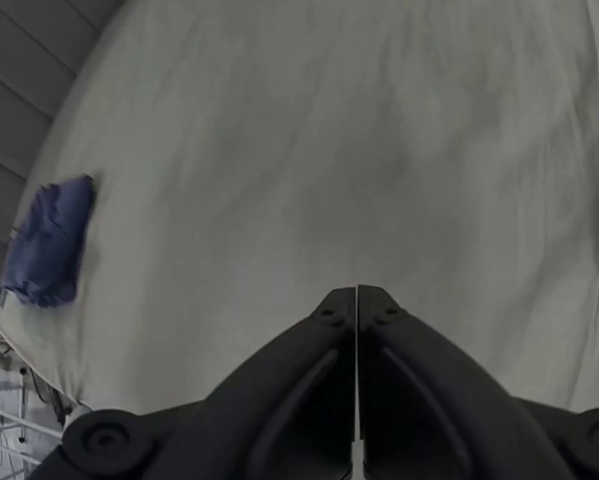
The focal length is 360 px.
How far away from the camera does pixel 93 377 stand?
35.1 centimetres

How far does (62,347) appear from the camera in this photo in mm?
403

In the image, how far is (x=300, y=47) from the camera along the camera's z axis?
0.321 meters

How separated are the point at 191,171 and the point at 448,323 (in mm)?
272

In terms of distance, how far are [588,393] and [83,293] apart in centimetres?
48.0

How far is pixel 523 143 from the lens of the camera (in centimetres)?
18.7

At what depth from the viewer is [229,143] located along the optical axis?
1.085 feet

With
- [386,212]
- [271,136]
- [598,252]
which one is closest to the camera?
[598,252]

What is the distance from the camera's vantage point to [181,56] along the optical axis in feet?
1.487

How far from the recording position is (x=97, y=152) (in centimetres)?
50.2

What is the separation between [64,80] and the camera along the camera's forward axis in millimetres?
771

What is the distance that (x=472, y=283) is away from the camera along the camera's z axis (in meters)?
0.189

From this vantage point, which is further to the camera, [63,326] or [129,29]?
[129,29]

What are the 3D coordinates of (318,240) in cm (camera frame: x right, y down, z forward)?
(1.3, 0.0, 25.1)

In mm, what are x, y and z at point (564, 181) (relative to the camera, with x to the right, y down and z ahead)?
(152, -26, 170)

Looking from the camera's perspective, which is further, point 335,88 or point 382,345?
point 335,88

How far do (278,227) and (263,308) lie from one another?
0.060 m

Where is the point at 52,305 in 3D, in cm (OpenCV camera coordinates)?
(-33.9, 11.1, 43.5)

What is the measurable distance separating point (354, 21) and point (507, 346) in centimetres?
29.6

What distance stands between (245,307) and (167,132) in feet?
0.797

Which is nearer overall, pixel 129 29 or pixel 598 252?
pixel 598 252

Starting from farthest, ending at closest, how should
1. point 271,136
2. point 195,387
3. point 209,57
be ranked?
point 209,57
point 271,136
point 195,387

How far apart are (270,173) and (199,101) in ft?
0.537
